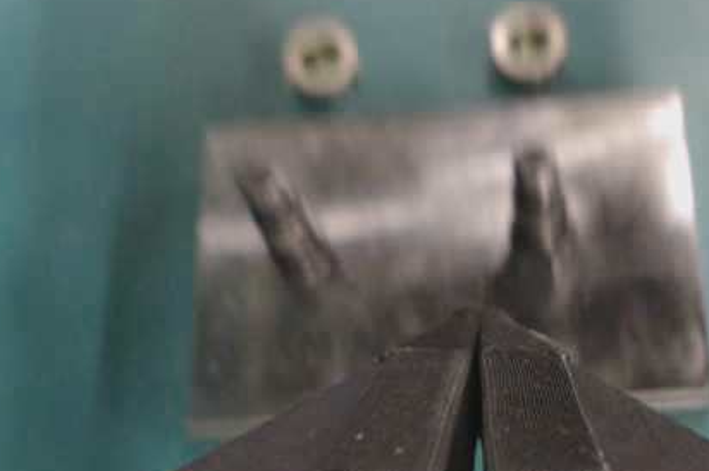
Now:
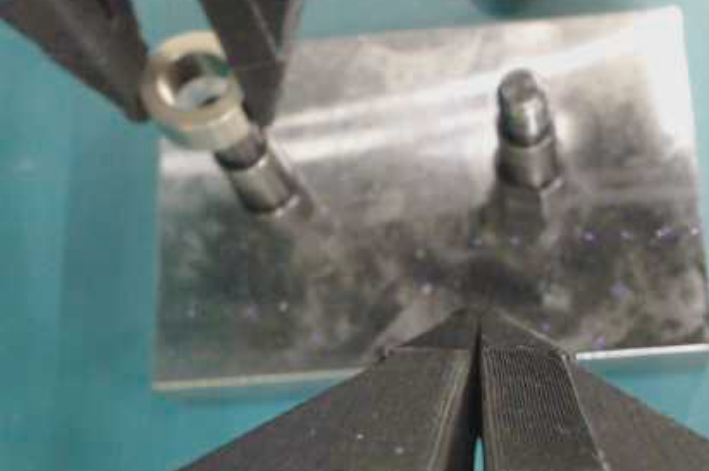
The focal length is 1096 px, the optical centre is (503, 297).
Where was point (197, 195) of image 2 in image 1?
[234, 261]
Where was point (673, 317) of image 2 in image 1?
[675, 370]
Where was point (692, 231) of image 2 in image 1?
[692, 289]
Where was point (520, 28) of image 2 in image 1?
[534, 111]
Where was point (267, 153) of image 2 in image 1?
[300, 222]
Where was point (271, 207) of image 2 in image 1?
[302, 271]
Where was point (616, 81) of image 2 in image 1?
[621, 158]
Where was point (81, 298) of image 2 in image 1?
[121, 356]
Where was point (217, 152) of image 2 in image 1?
[259, 210]
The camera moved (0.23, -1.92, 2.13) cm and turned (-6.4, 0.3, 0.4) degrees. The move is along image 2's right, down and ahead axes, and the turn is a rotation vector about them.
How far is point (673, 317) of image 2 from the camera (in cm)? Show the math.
Match in image 1: (675, 370)
Lens distortion: small
Without the rotation = (675, 370) rotated by (6.4, -0.3, -0.4) degrees = (669, 246)
Shift in y = 246 - 317 = -71 px
Pixels from centre = 246 - 297 = -51 px
Depth = (focal length · move down - pixels from centre · move ahead) / shift = (1096 · (-1.92) - (-51) · 2.13) / (-71) = (-2104.32 - (-108.63)) / (-71) = -1995.69 / (-71) = 28.1 cm
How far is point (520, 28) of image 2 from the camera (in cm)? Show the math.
Match in image 1: (534, 111)
Lens distortion: small
Without the rotation = (534, 111) rotated by (6.4, -0.3, -0.4) degrees = (527, -18)
Shift in y = -18 - 28 = -46 px
Pixels from centre = -18 - 297 = -315 px
Depth = (focal length · move down - pixels from centre · move ahead) / shift = (1096 · (-1.92) - (-315) · 2.13) / (-46) = (-2104.32 - (-670.95)) / (-46) = -1433.37 / (-46) = 31.2 cm
